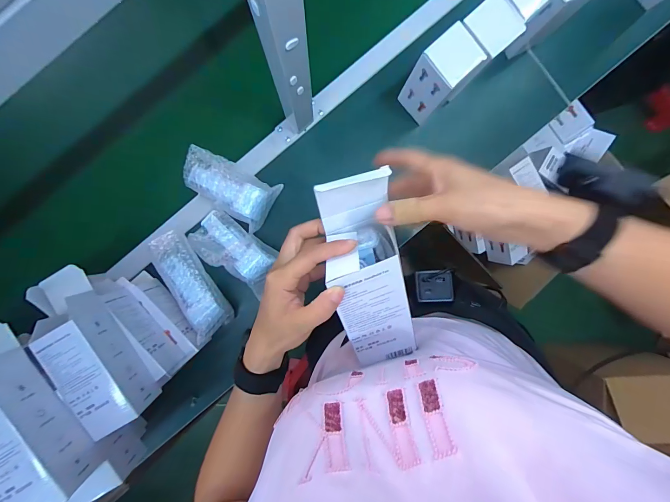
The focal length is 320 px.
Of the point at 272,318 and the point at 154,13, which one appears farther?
the point at 154,13

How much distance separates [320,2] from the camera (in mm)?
632

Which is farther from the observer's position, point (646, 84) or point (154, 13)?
point (646, 84)

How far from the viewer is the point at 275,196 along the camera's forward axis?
617 millimetres

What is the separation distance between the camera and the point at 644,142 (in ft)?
4.420

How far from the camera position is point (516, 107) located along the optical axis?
2.236 feet

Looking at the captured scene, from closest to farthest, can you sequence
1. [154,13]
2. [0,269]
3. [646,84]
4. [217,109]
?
[154,13], [0,269], [217,109], [646,84]

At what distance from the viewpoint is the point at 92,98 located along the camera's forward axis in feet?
1.748

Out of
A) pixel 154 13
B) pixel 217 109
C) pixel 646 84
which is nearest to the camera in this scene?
pixel 154 13

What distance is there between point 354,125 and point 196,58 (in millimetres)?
441

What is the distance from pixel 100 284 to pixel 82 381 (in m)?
0.163

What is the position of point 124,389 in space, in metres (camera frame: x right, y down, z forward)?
(-0.289, 0.190, 0.445)

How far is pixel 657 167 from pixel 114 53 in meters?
2.013

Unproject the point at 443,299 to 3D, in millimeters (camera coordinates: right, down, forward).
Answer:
(154, 69, 461)

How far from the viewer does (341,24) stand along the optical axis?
0.675m

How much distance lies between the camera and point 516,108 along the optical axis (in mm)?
682

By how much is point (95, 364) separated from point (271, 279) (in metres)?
0.312

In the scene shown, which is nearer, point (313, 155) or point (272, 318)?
point (272, 318)

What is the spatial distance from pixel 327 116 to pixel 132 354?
1.779 ft

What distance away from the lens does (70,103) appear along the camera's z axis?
478mm

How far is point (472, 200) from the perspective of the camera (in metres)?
0.265

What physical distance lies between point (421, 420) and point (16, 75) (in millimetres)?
372

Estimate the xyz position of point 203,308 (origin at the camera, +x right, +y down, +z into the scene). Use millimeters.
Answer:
(-241, 106, 593)
